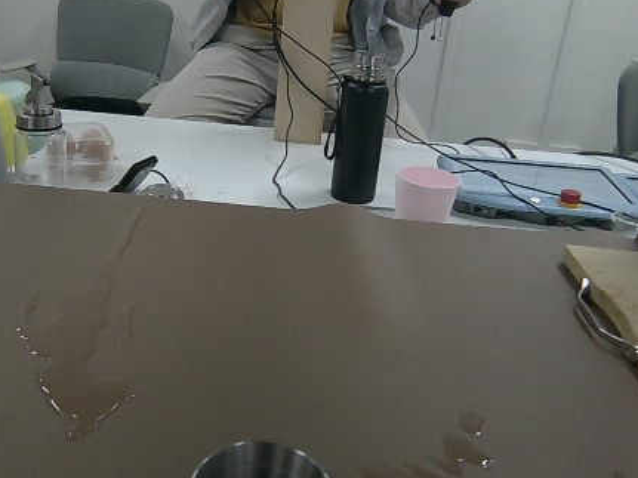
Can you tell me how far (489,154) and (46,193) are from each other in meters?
0.897

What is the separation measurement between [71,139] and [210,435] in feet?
2.494

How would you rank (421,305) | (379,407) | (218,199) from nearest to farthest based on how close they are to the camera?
1. (379,407)
2. (421,305)
3. (218,199)

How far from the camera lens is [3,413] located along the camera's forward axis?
410mm

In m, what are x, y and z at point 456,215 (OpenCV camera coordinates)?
(0.209, -0.037, 1.064)

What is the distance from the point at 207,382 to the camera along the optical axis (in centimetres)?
46.0

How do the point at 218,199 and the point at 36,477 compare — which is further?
the point at 218,199

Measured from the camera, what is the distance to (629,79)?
1839 mm

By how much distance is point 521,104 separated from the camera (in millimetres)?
2669

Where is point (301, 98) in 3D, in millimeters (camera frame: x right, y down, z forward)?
(-34, -268, 1299)

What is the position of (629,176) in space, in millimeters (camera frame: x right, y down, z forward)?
(541, -110, 1231)

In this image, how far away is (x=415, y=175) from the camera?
834 millimetres

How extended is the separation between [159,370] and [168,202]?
0.300 m

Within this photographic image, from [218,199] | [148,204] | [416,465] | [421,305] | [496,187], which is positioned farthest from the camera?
[496,187]

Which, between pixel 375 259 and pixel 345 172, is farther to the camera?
pixel 345 172

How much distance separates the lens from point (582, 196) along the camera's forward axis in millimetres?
1102

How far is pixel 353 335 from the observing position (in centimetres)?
53.0

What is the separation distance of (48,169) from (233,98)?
2.693 ft

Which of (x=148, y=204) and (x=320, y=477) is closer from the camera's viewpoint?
(x=320, y=477)

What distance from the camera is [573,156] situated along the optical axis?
1.421 m

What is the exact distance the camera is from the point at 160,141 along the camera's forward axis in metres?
1.261

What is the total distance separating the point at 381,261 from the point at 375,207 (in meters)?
0.361

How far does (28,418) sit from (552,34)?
2.542m
